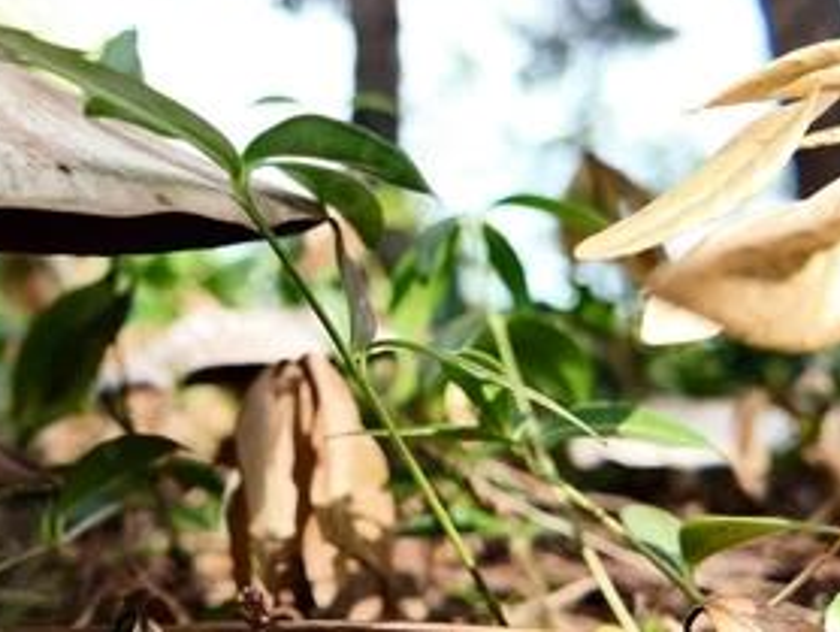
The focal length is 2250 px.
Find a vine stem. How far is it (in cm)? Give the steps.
Pixel: (373, 400)
Edges: (240, 179), (506, 624)
Apparent size = √((506 − 240)² + (624 − 179)²) = 518 px
Actual size ≈ 8.0 cm
Depth = focal length × actual size / apparent size = 2250 × 8.0 / 518 = 34.7 cm
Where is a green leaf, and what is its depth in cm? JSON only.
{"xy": [113, 92], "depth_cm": 32.4}
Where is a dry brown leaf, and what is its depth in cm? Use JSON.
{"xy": [820, 261], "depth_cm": 26.3}
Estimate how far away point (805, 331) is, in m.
0.259
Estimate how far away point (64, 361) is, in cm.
48.4
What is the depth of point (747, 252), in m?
0.264
